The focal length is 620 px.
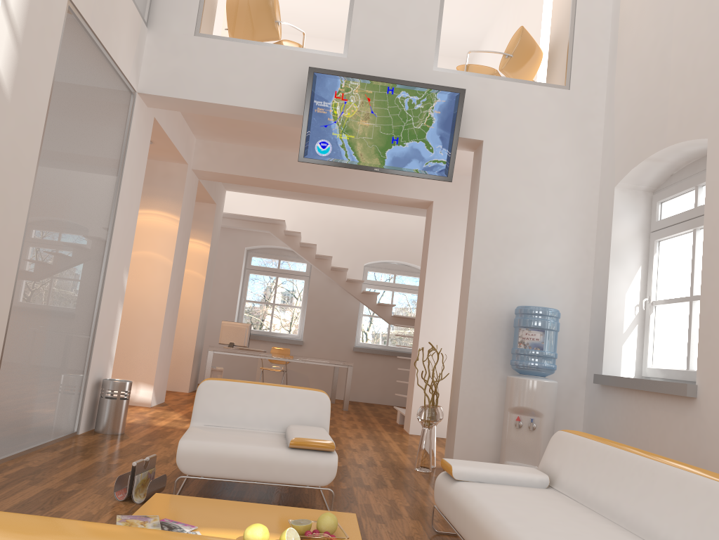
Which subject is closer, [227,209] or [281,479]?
[281,479]

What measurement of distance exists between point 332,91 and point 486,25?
1.68 metres

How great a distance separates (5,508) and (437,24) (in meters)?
5.07

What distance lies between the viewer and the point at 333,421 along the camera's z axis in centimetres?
815

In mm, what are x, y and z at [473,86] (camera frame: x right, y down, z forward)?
(1058, -1696, 5773)

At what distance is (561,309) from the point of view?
5583mm

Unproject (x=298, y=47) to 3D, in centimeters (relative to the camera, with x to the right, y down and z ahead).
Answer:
(-56, -204, 571)

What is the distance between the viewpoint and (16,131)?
11.7 feet

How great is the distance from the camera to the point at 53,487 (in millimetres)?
3514

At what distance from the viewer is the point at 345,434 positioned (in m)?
7.04

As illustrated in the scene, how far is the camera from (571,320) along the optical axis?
5577 millimetres

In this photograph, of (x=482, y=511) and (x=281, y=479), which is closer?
(x=482, y=511)

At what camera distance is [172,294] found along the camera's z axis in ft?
25.6

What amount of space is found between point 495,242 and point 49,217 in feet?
11.8

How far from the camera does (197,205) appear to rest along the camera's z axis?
9.96 metres

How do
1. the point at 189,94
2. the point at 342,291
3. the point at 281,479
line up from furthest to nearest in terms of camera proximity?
1. the point at 342,291
2. the point at 189,94
3. the point at 281,479

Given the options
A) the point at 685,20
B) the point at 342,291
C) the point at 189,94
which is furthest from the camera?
the point at 342,291

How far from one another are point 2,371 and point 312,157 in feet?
9.66

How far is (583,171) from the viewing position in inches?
226

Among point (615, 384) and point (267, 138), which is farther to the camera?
point (267, 138)

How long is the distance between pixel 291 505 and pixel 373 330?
33.6ft

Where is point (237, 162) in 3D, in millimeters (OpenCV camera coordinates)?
(-1571, -1390, 8028)

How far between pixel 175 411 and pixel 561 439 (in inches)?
200
